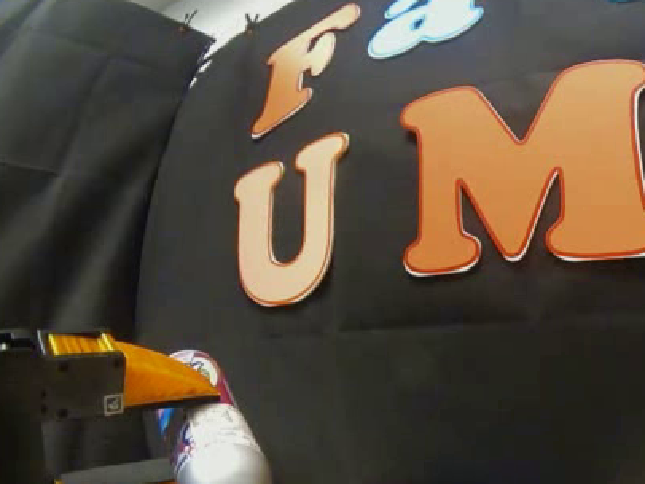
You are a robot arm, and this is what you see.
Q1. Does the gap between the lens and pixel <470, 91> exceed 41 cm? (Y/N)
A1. Y.

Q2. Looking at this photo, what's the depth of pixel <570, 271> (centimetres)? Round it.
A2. 52 cm.

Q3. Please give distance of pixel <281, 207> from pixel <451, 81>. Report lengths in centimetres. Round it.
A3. 38 cm.

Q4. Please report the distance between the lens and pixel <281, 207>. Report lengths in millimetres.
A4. 926 mm.

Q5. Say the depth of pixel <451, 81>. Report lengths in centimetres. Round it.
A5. 73 cm.

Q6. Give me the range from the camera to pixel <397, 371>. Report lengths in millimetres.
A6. 670 mm.

